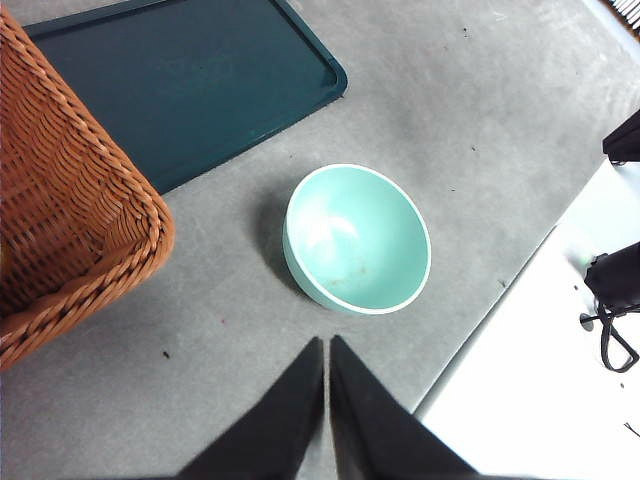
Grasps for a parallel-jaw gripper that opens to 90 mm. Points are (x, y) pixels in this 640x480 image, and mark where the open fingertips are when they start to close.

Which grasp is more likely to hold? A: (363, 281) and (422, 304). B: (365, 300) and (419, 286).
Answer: A

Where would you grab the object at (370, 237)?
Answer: [[323, 162], [334, 214]]

